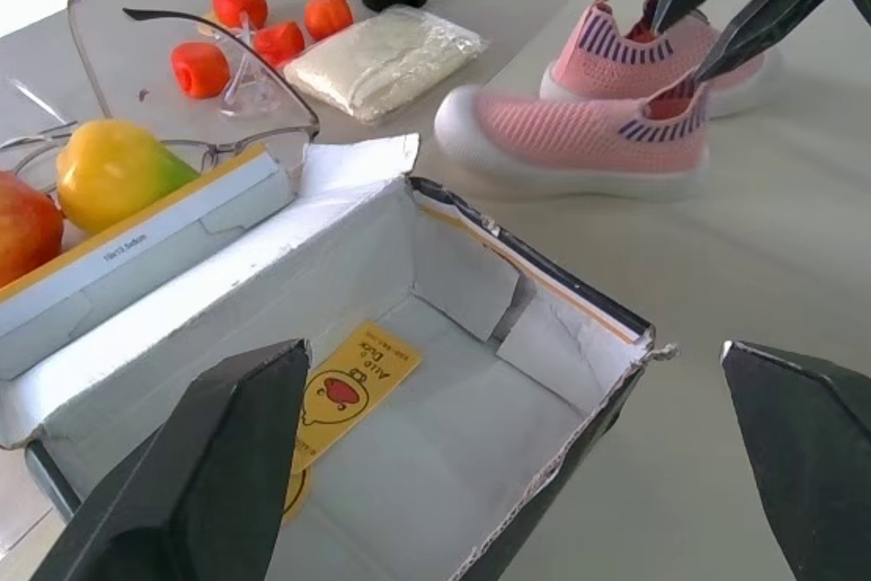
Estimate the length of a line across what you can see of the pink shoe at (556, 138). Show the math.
Physical span: about 15.3 cm
Edge pixels: (437, 138), (705, 138)
Apparent span = 705 - 437 = 268 px
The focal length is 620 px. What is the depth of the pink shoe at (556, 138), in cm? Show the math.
Distance from the camera = focal length * physical span / apparent span = 620 * 15.3 / 268 = 35.4 cm
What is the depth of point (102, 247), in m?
0.269
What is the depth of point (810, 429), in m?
0.076
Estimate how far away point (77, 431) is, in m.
0.211
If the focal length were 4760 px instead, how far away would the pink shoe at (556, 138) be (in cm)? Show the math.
Distance from the camera = focal length * physical span / apparent span = 4760 * 15.3 / 268 = 271.7 cm
